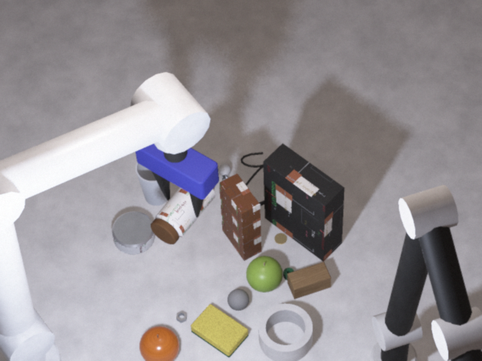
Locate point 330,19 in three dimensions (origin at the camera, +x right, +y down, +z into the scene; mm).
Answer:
(195, -354, 3631)

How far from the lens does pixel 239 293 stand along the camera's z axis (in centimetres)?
321.2

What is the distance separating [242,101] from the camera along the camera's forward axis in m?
3.515

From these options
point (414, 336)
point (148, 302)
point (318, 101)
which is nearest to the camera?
point (414, 336)

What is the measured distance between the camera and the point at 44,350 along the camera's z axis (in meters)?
3.061

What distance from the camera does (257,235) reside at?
3250mm

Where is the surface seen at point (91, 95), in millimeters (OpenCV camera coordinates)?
(-319, -181, 3535)

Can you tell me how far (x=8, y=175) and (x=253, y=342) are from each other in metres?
0.744

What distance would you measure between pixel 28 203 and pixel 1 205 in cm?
75.7

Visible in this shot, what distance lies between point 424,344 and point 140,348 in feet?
1.789

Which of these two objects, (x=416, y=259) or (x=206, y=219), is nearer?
(x=416, y=259)

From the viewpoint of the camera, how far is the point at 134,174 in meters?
3.422

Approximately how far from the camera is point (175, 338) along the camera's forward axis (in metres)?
3.149

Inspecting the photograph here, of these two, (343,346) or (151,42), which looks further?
(151,42)

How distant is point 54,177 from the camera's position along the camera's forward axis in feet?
8.877

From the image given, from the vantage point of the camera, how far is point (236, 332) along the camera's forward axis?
10.448 ft

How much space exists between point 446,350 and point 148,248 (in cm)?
89.2

